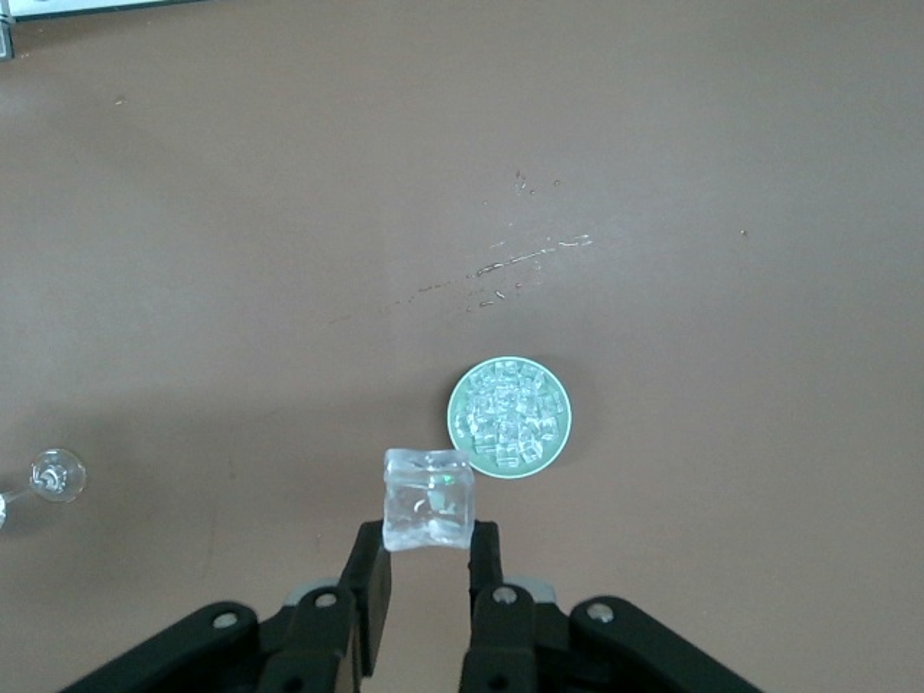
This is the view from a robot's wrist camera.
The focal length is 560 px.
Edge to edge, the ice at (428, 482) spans three centimetres.
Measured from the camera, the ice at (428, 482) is seventeen centimetres away.
